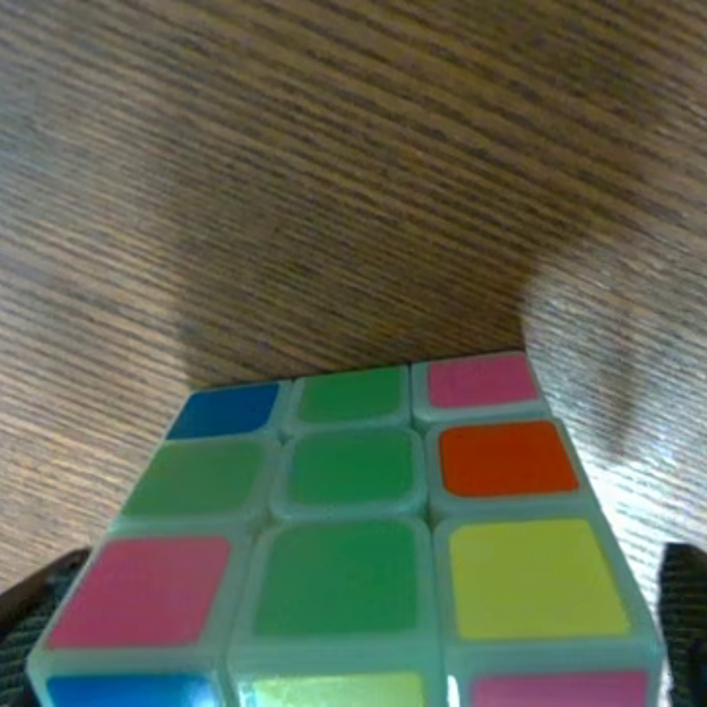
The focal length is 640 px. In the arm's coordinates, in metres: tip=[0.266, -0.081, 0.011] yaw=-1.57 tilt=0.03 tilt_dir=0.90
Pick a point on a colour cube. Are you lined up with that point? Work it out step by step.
Colour cube: at (354, 480)
Spot straight below the gripper: (366, 493)
Error right in the picture: about 0.000 m
Error up in the picture: about 0.026 m
Picture right, in the arm's axes = (cos(yaw), sin(yaw)) = (cos(-1.57), sin(-1.57)) = (0.001, -1.000)
Picture up, in the arm's axes = (-sin(yaw), cos(yaw)) = (1.000, 0.001)
Move = error right * picture right + error up * picture up = 0.000 * (0.001, -1.000) + 0.026 * (1.000, 0.001) = (0.026, 0.000) m
Goal = tip + move = (0.266, -0.081) + (0.026, 0.000) = (0.292, -0.081) m
Length of the move = sqrt(0.026^2 + 0.000^2) = 0.026 m
Lined up (within 0.02 m)? 0.026 >= 0.02, so no
